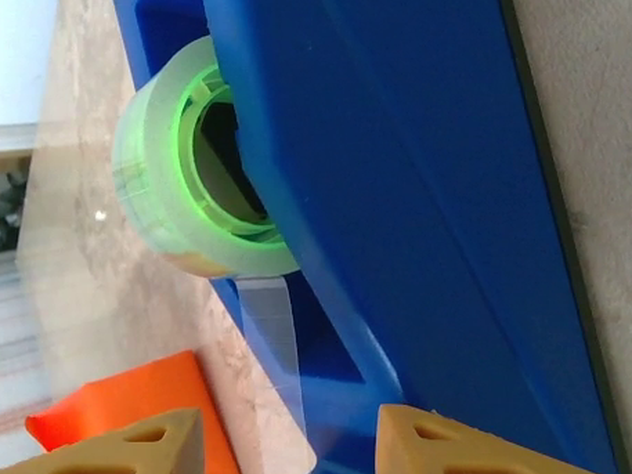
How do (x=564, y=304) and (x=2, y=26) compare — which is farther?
(x=2, y=26)

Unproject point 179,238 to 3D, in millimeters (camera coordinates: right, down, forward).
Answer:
(-23, 0, 90)

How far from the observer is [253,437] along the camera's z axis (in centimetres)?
26.5

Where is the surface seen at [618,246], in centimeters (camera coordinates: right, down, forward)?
(6.1, 0.2, 11.3)

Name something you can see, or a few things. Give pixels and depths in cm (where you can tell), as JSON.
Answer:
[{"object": "green roll", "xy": [174, 183], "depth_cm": 8.8}, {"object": "loose clear tape strip", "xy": [280, 336]}]

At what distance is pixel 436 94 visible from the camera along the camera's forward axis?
0.331ft

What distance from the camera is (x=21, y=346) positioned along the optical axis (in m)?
0.863

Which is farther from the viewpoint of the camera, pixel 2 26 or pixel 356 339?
pixel 2 26

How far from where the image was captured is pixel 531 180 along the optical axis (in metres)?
0.112

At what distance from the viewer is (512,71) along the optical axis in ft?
0.374

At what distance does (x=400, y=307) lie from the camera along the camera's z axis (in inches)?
3.63

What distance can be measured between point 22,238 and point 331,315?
79.5cm

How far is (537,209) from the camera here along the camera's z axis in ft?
0.365

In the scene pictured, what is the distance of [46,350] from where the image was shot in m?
0.776

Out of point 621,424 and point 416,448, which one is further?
point 621,424

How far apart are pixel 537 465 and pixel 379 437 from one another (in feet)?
0.084

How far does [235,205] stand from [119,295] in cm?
34.9

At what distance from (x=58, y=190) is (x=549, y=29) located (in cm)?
49.7
